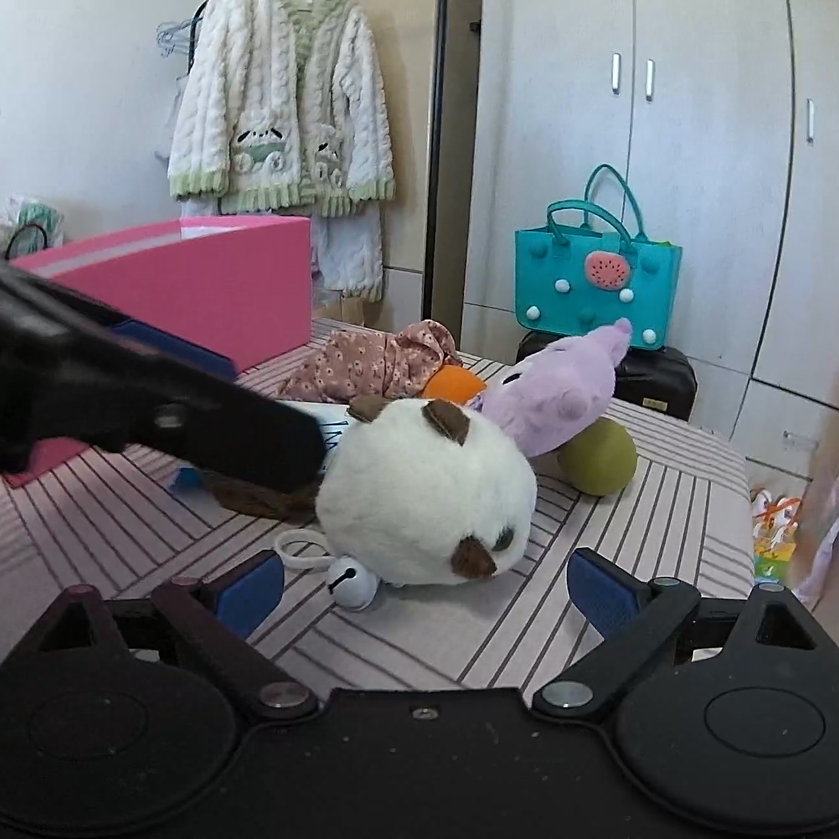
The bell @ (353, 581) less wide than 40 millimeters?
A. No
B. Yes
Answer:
B
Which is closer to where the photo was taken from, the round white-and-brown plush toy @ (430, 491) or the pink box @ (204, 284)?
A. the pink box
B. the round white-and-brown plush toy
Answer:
B
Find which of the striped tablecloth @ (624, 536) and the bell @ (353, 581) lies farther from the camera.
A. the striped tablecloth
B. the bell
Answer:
A
